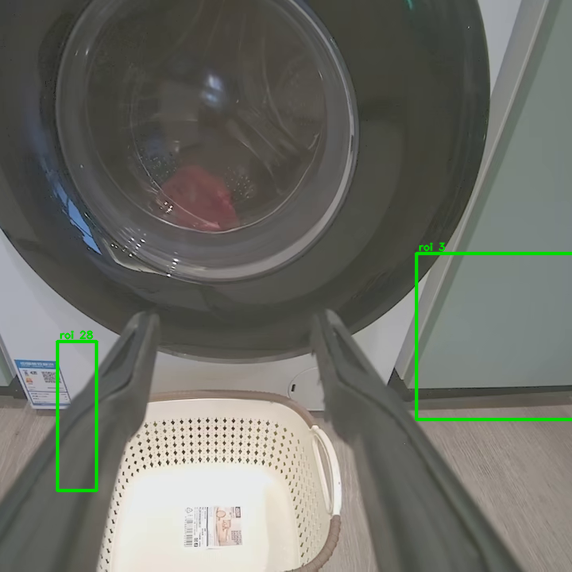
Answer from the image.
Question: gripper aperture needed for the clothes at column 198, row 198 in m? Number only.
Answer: 0.062

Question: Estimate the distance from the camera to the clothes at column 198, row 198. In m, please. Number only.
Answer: 0.478

